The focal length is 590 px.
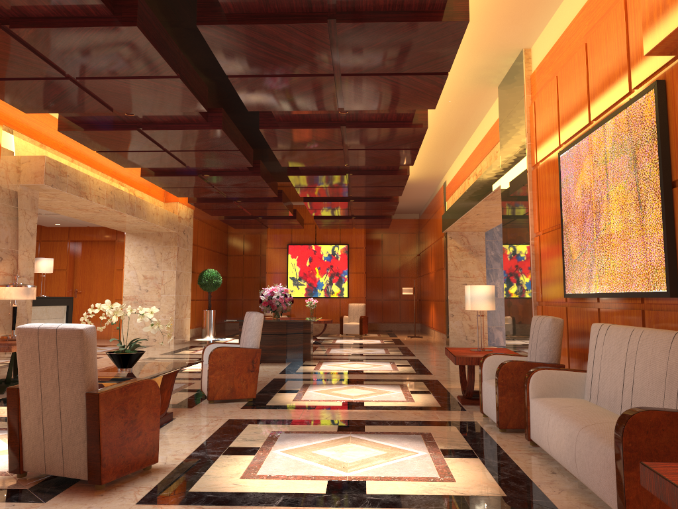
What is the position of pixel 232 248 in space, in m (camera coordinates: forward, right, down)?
(21.39, -3.90, 0.65)

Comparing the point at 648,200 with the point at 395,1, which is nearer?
the point at 648,200

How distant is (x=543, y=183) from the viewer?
21.6 ft

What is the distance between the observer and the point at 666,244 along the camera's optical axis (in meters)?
3.82

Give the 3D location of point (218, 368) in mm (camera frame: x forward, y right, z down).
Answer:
(6294, -1296, 1477)

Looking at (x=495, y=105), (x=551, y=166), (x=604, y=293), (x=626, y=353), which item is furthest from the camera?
(x=495, y=105)

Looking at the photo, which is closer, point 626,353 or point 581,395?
point 626,353

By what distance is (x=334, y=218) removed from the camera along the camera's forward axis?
635 inches

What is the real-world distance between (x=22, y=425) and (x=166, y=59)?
333 centimetres

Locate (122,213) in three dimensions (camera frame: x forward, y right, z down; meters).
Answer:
(11.31, -4.17, -0.33)

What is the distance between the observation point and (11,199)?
8.24 m

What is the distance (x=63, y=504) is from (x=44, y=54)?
3.85 m

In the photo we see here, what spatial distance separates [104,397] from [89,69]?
346cm

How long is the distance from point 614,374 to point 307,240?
50.8 feet

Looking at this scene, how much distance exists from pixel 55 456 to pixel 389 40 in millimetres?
3916

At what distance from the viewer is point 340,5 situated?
179 inches

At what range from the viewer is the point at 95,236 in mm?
15933

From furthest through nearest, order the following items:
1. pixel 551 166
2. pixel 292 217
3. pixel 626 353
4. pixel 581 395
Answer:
pixel 292 217
pixel 551 166
pixel 581 395
pixel 626 353

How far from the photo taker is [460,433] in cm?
490

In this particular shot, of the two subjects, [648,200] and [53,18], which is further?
[53,18]

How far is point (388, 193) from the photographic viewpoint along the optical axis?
12.2m

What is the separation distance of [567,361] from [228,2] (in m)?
4.56

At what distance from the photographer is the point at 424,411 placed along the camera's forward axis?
5.85 metres
